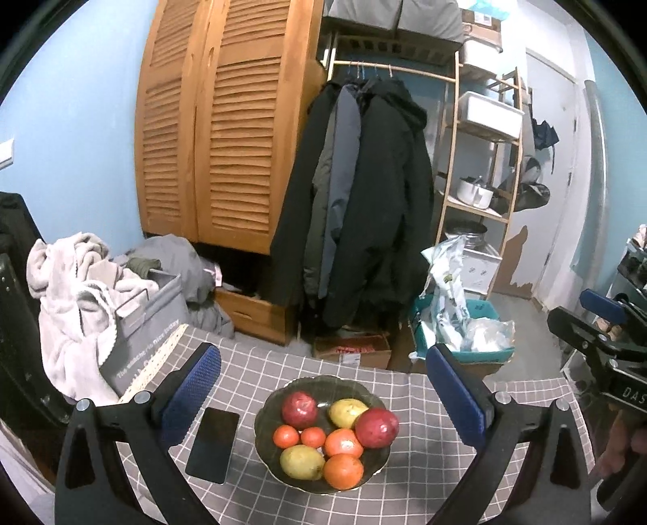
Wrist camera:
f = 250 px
[INFO] depth at pixel (385, 246) (inches): 26
[INFO] range to the phone located at (213, 444) (inches): 13
[INFO] distance from camera to pixel (206, 361) (inches): 4
